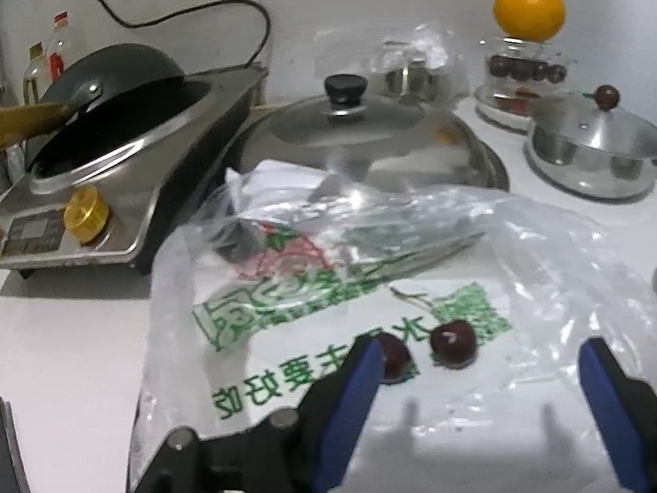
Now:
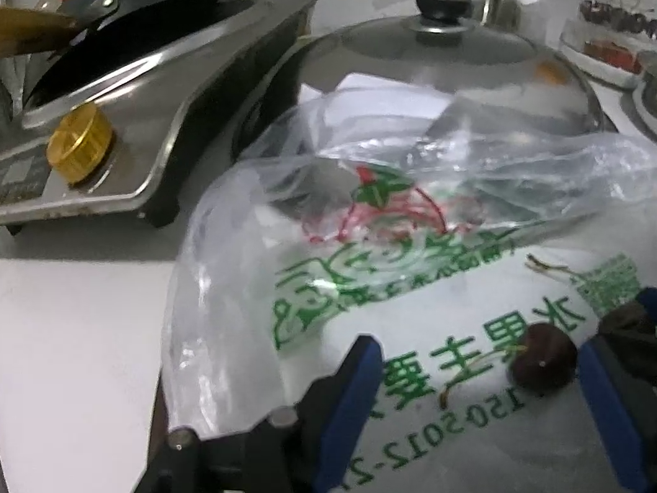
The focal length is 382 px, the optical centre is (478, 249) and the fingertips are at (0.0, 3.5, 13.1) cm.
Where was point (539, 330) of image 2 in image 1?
[381, 337]
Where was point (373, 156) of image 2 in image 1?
[272, 216]
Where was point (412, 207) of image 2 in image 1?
[305, 251]
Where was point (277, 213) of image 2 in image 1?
[216, 257]
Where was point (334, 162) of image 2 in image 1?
[249, 221]
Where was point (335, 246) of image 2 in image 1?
[255, 280]
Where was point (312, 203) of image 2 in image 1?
[242, 249]
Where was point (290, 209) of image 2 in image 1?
[226, 254]
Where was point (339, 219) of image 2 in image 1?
[257, 260]
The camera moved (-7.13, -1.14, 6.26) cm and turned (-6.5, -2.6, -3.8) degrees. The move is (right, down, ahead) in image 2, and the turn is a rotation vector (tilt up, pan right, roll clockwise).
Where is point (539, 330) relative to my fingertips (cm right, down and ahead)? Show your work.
Match in image 1: (381, 337)
Lens distortion: small
Without the rotation = (381, 337) rotated by (6.5, 2.6, 3.8) degrees = (397, 286)
Shift in x = 397 - 539 = -142 px
Pixels from centre = 397 - 478 = -81 px
Depth = (focal length * move right - pixels from centre * move ahead) / shift = (382 * (-7.13) - (-81) * 6.26) / (-142) = (-2723.66 - (-507.06)) / (-142) = -2216.6 / (-142) = 15.6 cm
Right of the camera = (x - centre x) * depth / focal length = (539 - 478) * 15.6 / 382 = 2.5 cm
Down from the camera = (y - centre y) * depth / focal length = (330 - 249) * 15.6 / 382 = 3.3 cm
From the fingertips = (right, down, depth) - fingertips = (2.5, 3.3, 15.6) - (0.0, 3.5, 13.1) = (2.5, -0.2, 2.5) cm
If I closed now, would that point be between the fingertips? no
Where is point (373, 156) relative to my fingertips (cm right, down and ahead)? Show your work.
Match in image 1: (272, 216)
Lens distortion: too large to triangulate
Depth: about 14.9 cm
Right of the camera: about -4.3 cm
Down from the camera: about -3.8 cm
From the fingertips = (right, down, depth) - fingertips = (-4.3, -3.8, 14.9) - (0.0, 3.5, 13.1) = (-4.3, -7.3, 1.8) cm
If I closed now, would that point be between the fingertips? no
